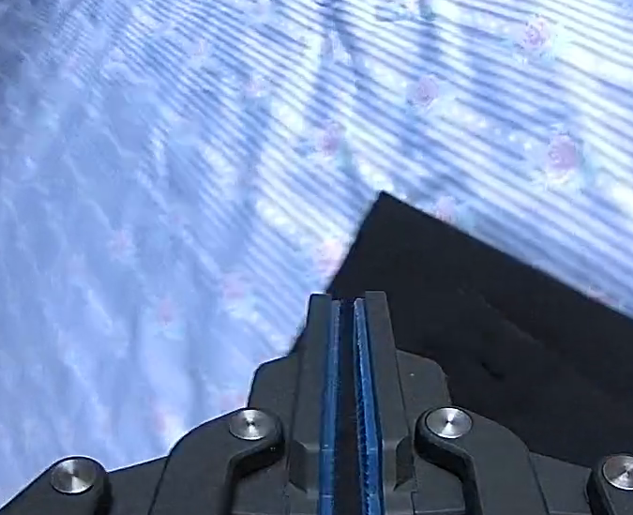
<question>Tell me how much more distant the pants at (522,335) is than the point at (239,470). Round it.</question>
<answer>around 15 cm</answer>
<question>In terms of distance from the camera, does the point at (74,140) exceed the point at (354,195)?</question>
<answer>yes</answer>
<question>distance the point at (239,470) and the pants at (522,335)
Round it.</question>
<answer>around 18 cm</answer>
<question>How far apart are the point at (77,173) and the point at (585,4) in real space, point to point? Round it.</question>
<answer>around 44 cm</answer>
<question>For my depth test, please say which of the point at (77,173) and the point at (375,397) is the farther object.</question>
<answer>the point at (77,173)</answer>
